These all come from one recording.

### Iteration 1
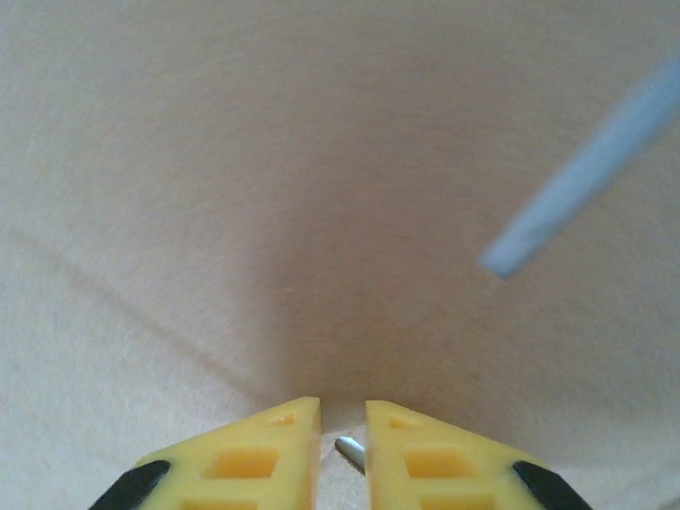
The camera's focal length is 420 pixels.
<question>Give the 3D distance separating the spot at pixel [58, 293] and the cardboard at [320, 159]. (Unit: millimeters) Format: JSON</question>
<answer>{"result_mm": 68}</answer>
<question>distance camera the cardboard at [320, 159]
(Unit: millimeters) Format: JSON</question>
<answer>{"result_mm": 78}</answer>

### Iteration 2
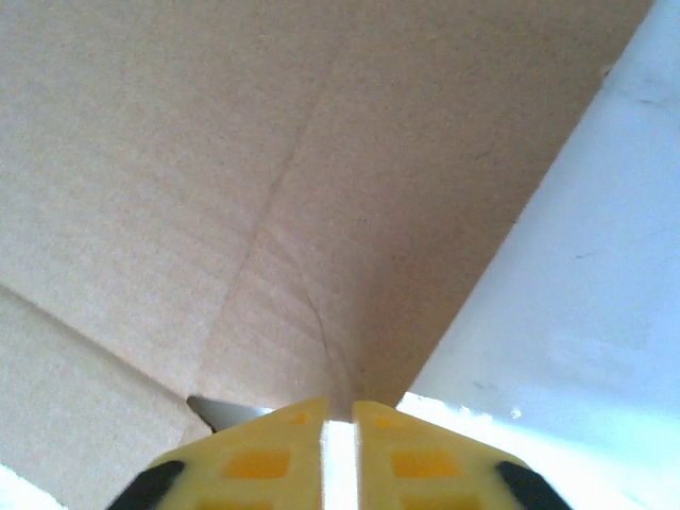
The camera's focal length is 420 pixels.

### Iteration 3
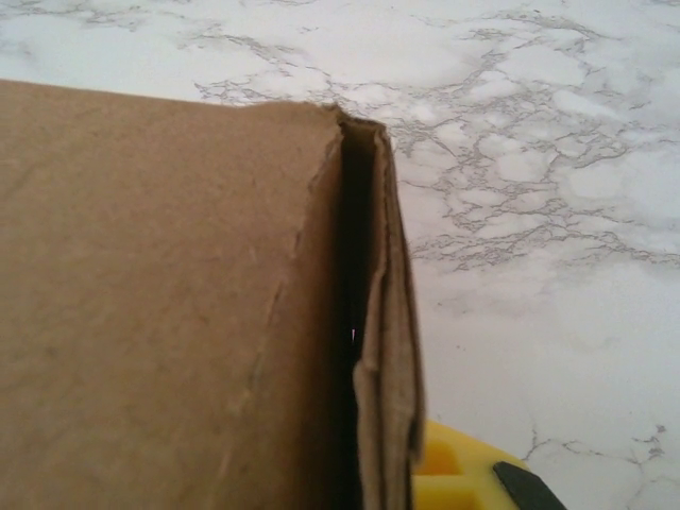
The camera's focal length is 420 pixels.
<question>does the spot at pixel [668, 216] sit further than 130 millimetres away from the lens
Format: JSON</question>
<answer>{"result": true}</answer>
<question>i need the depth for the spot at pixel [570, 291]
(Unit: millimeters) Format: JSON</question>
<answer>{"result_mm": 209}</answer>
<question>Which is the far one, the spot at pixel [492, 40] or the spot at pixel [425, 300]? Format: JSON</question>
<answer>{"result": "spot at pixel [492, 40]"}</answer>
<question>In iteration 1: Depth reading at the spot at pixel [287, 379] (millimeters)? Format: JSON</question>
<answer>{"result_mm": 94}</answer>

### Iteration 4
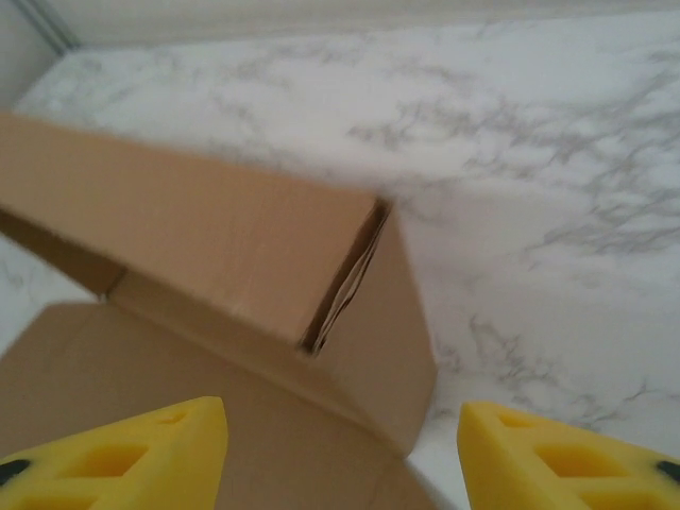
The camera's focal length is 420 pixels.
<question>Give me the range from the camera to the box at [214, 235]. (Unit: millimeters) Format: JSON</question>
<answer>{"result_mm": 134}</answer>
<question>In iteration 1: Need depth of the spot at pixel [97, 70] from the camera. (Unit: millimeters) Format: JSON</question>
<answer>{"result_mm": 78}</answer>
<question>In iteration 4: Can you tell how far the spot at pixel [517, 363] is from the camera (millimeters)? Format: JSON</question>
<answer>{"result_mm": 241}</answer>
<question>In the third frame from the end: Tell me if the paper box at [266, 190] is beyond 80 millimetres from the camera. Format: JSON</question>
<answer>{"result": true}</answer>
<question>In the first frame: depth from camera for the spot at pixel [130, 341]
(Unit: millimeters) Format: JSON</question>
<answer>{"result_mm": 96}</answer>
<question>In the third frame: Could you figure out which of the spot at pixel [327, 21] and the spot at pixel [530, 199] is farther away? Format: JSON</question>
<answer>{"result": "spot at pixel [327, 21]"}</answer>
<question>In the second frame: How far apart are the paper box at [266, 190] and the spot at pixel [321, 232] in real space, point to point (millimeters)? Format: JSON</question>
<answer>{"result_mm": 17}</answer>
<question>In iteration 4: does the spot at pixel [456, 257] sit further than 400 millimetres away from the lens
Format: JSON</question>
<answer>{"result": false}</answer>
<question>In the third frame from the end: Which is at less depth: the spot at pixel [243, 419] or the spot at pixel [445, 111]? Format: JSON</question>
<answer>{"result": "spot at pixel [445, 111]"}</answer>
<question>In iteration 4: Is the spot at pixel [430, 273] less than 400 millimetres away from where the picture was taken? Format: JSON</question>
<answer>{"result": true}</answer>
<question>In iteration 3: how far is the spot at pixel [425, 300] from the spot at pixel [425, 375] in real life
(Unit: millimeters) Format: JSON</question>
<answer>{"result_mm": 38}</answer>
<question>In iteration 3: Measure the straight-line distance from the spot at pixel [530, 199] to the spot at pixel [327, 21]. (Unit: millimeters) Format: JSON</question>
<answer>{"result_mm": 211}</answer>
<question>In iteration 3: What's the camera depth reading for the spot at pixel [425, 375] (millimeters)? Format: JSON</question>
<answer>{"result_mm": 190}</answer>
